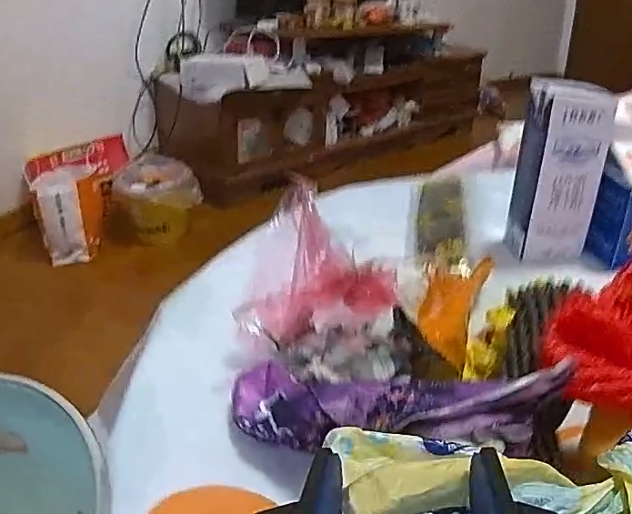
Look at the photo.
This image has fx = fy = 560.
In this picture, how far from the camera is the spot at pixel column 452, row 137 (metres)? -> The spot at pixel column 452, row 137 lies at roughly 2.612 m from the camera.
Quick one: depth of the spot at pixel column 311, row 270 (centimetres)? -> Along the camera's viewing axis, the spot at pixel column 311, row 270 is 28.6 cm out.
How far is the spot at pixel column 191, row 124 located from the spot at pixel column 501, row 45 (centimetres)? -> The estimated distance from the spot at pixel column 501, row 45 to the spot at pixel column 191, row 124 is 238.6 cm.
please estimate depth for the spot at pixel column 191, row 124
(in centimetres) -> In this image, the depth of the spot at pixel column 191, row 124 is roughly 187.4 cm.
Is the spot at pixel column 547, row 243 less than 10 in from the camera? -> No.
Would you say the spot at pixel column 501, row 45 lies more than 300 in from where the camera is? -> No.
